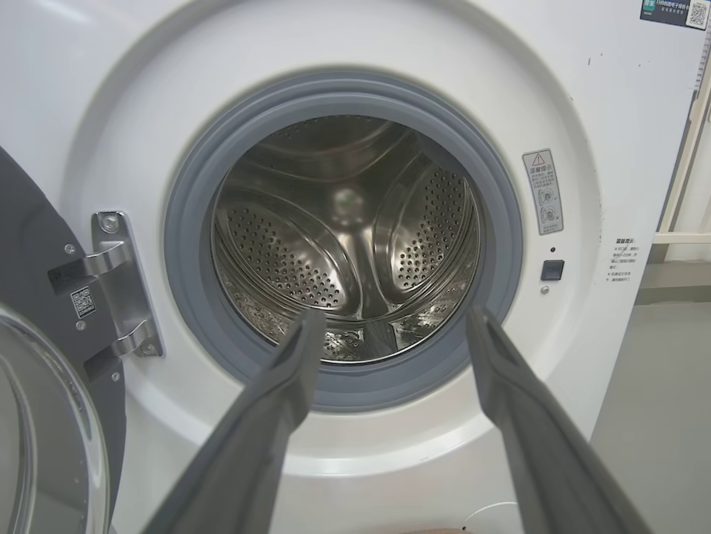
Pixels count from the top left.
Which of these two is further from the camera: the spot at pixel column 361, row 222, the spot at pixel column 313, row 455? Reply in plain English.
That would be the spot at pixel column 361, row 222.
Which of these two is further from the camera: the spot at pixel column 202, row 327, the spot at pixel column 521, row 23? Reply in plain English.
That would be the spot at pixel column 202, row 327.
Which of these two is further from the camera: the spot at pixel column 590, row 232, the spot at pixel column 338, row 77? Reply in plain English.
That would be the spot at pixel column 590, row 232.
